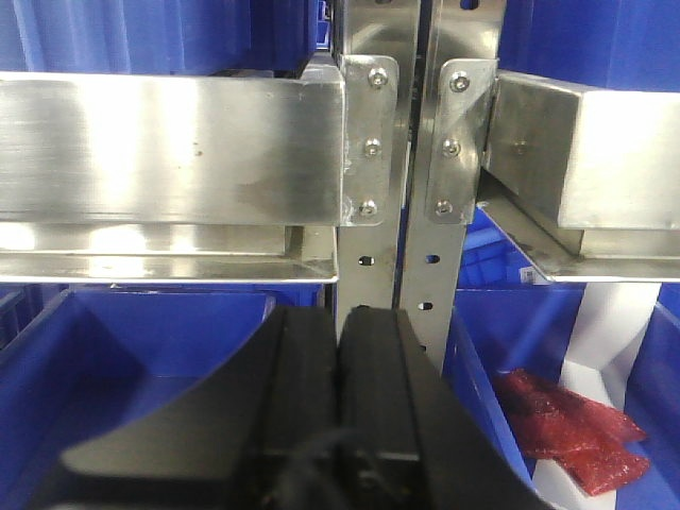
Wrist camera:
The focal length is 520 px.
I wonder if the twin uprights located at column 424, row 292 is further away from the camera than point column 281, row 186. yes
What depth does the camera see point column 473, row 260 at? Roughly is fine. 1015 mm
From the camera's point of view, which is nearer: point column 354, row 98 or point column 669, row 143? point column 669, row 143
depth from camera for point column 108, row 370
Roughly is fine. 935 mm
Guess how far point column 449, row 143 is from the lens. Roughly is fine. 378 mm
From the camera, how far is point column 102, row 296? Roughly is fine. 879 mm
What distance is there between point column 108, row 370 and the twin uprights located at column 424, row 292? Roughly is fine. 710 mm
